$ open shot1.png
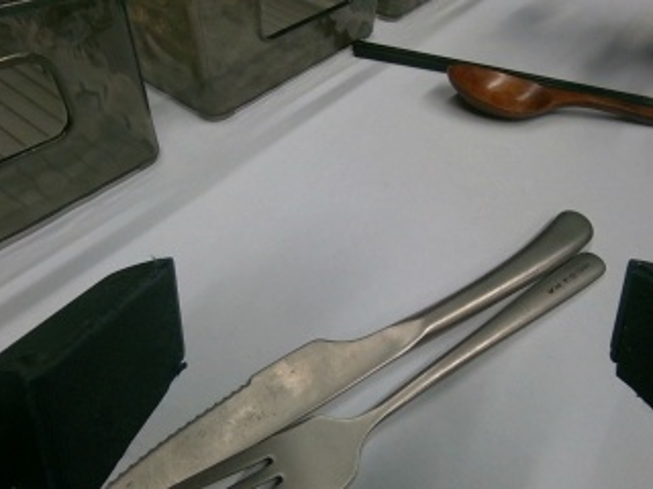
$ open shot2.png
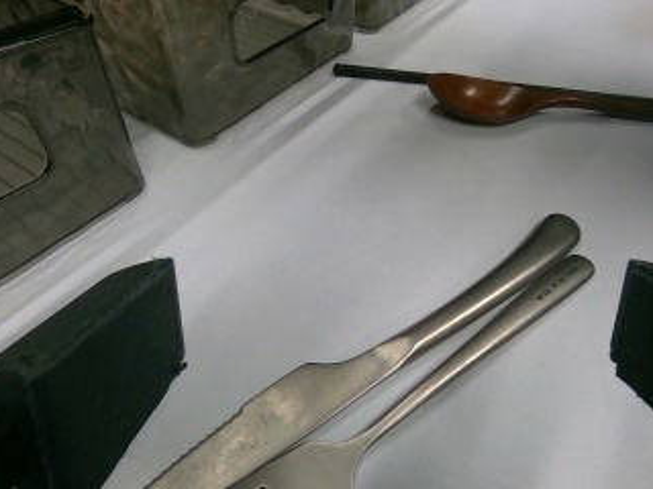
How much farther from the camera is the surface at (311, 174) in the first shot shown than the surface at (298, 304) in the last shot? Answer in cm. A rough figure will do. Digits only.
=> 4
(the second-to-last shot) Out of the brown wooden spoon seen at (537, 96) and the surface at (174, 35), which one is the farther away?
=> brown wooden spoon seen at (537, 96)
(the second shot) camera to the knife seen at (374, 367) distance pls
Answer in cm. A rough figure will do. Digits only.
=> 16
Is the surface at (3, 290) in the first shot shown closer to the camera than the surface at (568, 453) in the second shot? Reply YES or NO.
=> NO
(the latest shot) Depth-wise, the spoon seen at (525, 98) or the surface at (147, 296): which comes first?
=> surface at (147, 296)
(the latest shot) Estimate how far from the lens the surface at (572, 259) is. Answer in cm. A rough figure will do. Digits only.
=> 18
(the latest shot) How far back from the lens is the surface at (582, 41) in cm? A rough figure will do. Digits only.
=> 33
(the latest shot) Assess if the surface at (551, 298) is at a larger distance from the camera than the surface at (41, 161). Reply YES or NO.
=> NO
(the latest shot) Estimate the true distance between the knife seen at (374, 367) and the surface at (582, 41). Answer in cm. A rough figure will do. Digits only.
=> 32
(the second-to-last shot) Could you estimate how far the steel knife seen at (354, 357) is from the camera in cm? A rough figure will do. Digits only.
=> 15
